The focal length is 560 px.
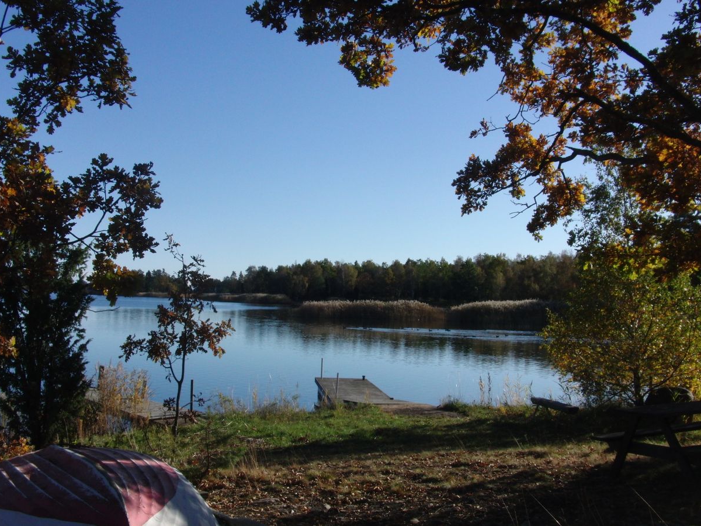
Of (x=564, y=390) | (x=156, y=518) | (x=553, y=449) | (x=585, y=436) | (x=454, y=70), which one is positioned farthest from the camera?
(x=564, y=390)

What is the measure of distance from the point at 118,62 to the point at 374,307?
49350 mm

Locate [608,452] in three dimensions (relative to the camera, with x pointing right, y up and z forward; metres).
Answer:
(3.20, -2.35, 6.97)

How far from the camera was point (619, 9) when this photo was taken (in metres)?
6.33

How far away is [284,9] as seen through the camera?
5629 mm

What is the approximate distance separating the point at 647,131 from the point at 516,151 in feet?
5.59

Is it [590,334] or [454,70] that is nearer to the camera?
[454,70]

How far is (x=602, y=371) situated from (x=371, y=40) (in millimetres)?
7597

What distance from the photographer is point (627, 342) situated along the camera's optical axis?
10.2 metres

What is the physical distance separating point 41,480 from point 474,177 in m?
5.84

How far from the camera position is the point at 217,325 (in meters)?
8.75

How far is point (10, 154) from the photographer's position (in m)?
4.43

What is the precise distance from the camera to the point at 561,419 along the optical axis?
10.3 m

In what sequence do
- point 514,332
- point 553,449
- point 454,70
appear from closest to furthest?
1. point 454,70
2. point 553,449
3. point 514,332

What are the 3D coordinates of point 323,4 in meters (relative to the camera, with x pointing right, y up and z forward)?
(-0.26, 2.51, 5.47)

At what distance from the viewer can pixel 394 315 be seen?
53.8 m

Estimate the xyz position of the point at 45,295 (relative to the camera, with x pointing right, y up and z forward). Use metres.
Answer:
(-4.74, -0.50, 8.78)

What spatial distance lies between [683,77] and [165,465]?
4.45 m

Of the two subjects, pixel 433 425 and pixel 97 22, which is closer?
pixel 97 22

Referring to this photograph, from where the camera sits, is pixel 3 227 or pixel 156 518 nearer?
pixel 156 518

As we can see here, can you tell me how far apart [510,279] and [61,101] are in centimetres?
6507

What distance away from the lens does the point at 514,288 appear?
210 ft

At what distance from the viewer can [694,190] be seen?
236 inches
